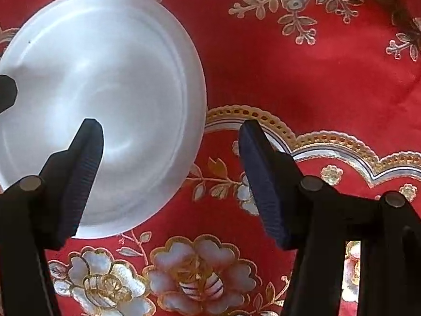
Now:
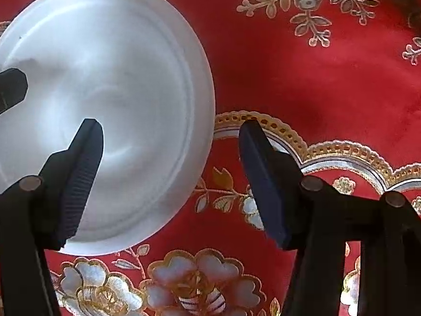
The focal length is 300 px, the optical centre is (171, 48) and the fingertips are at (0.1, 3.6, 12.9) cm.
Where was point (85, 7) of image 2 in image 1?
[88, 13]
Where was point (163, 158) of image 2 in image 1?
[160, 150]
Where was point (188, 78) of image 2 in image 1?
[183, 78]
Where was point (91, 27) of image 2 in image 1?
[93, 32]
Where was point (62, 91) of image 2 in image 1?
[65, 91]
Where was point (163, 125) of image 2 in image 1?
[160, 121]
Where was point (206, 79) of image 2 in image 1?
[199, 78]
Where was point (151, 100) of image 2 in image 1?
[150, 98]
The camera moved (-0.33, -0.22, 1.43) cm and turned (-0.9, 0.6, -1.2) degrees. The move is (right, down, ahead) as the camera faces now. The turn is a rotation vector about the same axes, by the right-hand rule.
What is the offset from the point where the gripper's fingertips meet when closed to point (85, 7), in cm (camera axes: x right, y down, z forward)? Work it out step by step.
Match in image 1: (88, 13)
Lens distortion: small
With the camera's turn undone = (88, 13) rotated by (0.9, -0.6, 1.2) degrees = (85, 6)
Shift in y = 6 - 7 = -1 px, too small to triangulate
Depth ≈ 14.6 cm
Right of the camera ≈ -4.3 cm
Down from the camera ≈ -2.1 cm
Offset = (right, down, depth) - fingertips = (-4.3, -2.1, 14.6) - (0.1, 3.6, 12.9) = (-4.4, -5.7, 1.7) cm
Between the fingers? no
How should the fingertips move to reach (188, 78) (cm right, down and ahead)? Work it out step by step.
Match in image 1: (183, 78)
Lens distortion: small
With the camera's turn undone = (183, 78) rotated by (0.9, -0.6, 1.2) degrees = (179, 73)
Shift in x = 179 - 188 = -9 px, too small to triangulate
Depth ≈ 11.7 cm
Right of the camera = (x - centre x) · depth / focal length = (188 - 171) · 11.7 / 300 = 0.7 cm
Down from the camera = (y - centre y) · depth / focal length = (78 - 48) · 11.7 / 300 = 1.2 cm
Offset = (right, down, depth) - fingertips = (0.7, 1.2, 11.7) - (0.1, 3.6, 12.9) = (0.6, -2.4, -1.2) cm
Between the fingers? no
